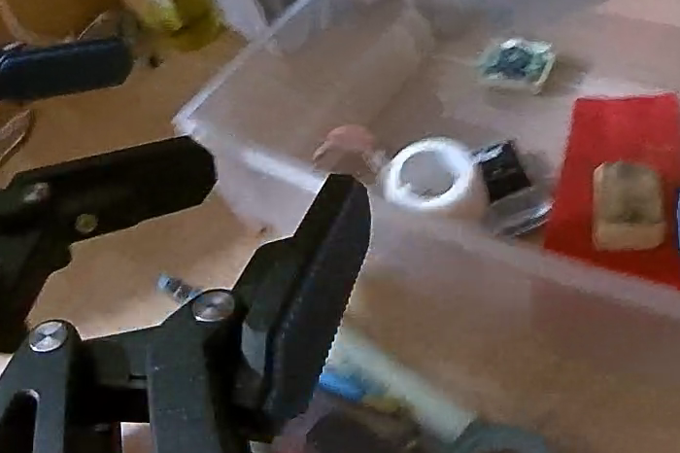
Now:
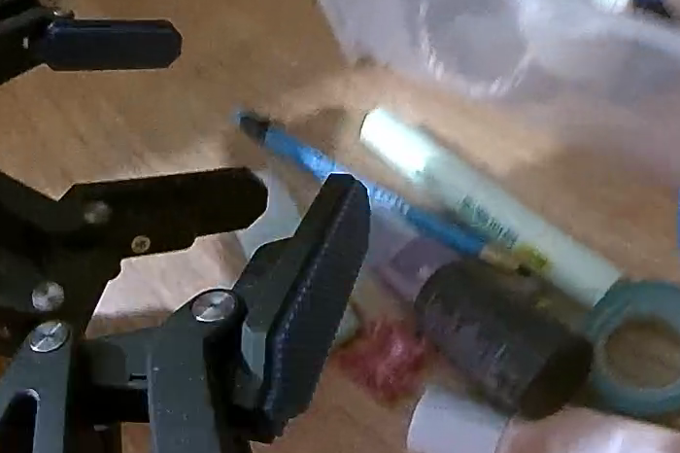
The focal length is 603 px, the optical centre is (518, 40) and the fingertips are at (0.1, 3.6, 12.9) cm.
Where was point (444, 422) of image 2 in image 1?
out of view
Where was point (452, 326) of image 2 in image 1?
out of view
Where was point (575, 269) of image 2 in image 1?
[437, 413]
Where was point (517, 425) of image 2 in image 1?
out of view
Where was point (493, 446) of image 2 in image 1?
out of view
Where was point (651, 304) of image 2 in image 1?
[502, 441]
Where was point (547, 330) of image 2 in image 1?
out of view
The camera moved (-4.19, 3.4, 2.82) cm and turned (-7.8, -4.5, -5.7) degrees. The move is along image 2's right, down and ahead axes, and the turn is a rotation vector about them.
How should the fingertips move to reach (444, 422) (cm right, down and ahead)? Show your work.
In image 1: out of view, so can't triangulate
Depth by eye: about 13.2 cm
Right of the camera: about -1.9 cm
Down from the camera: about 9.8 cm
Offset = (right, down, depth) - fingertips = (-1.9, 9.8, 13.2) - (0.1, 3.6, 12.9) = (-2.0, 6.2, 0.3) cm
Is that point where the fingertips would close? no
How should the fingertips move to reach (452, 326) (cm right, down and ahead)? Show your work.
In image 1: out of view, so can't triangulate
Depth by eye: about 13.7 cm
Right of the camera: about -1.6 cm
Down from the camera: about 7.1 cm
Offset = (right, down, depth) - fingertips = (-1.6, 7.1, 13.7) - (0.1, 3.6, 12.9) = (-1.7, 3.5, 0.8) cm
Is that point where the fingertips would close? no
